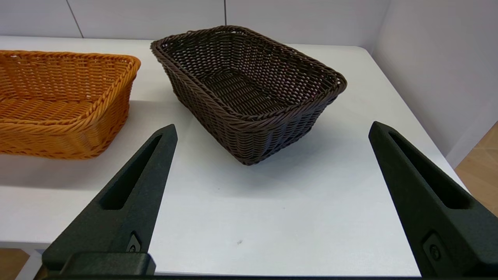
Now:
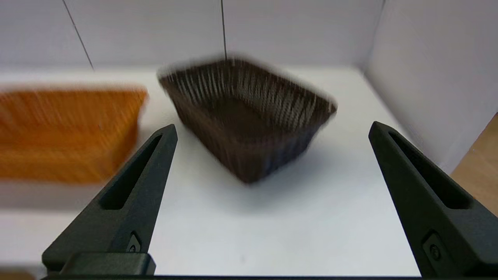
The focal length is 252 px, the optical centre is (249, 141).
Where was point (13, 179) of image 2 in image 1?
out of view
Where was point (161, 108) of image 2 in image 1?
[155, 80]
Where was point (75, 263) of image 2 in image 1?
on the gripper
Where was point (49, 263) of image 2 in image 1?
on the gripper
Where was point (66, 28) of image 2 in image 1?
out of view
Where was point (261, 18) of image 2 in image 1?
out of view
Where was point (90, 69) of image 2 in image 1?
[79, 36]
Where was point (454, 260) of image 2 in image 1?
on the gripper
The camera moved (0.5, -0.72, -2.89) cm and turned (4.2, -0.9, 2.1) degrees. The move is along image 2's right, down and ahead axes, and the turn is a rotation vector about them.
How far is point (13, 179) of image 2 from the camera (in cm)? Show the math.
Match in image 1: out of view, so can't triangulate
Estimated depth: about 35.8 cm
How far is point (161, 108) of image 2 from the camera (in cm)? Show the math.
Match in image 1: (155, 80)
Lens distortion: small
Corrected for the turn = (155, 80) rotated by (-4.2, 0.9, -2.1) degrees = (159, 103)
Disparity in y = 103 - 108 = -5 px, too small to triangulate
Estimated depth: about 53.6 cm
